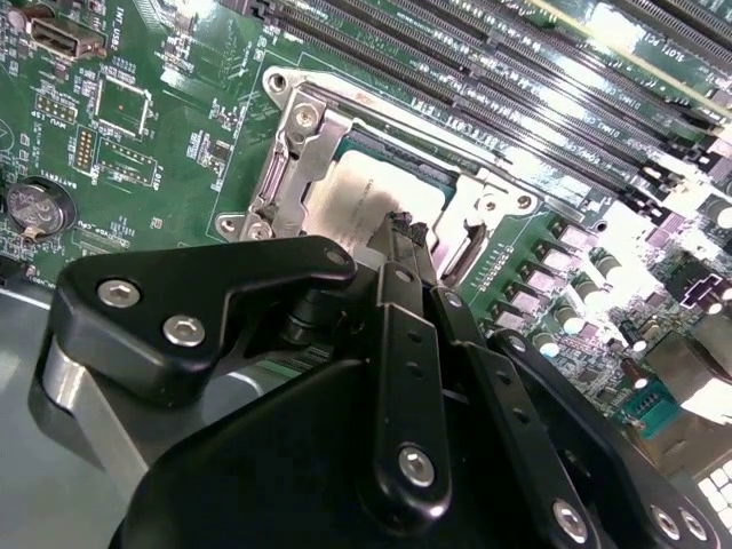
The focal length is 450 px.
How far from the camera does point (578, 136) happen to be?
14.8cm

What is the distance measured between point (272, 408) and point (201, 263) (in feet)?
0.112

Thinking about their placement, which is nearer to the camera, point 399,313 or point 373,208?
point 399,313

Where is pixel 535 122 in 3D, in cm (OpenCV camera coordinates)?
(5.5, -4.8, 14.6)

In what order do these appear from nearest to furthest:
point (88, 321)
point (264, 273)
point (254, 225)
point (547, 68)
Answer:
point (88, 321) → point (264, 273) → point (547, 68) → point (254, 225)

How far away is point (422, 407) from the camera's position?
0.075 metres

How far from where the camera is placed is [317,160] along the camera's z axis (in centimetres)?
15.0

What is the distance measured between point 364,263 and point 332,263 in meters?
0.017

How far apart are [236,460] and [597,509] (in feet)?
0.229

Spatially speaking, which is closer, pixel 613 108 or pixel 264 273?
pixel 264 273

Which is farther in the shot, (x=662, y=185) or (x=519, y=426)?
(x=662, y=185)

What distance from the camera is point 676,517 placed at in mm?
81

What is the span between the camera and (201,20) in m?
0.136

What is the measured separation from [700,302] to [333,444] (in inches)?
6.60

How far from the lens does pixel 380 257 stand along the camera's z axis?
0.432 ft

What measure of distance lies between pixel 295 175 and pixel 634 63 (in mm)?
111

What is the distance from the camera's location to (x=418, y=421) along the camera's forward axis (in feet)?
0.234

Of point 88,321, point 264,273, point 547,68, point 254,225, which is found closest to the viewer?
point 88,321

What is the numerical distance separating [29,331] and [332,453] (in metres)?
0.163

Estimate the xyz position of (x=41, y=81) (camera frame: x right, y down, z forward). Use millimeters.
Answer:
(-106, -63, 147)

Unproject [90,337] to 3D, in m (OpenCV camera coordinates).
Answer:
(-0.042, 0.010, 0.069)

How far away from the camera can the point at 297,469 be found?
64mm

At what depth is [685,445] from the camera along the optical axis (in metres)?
0.191
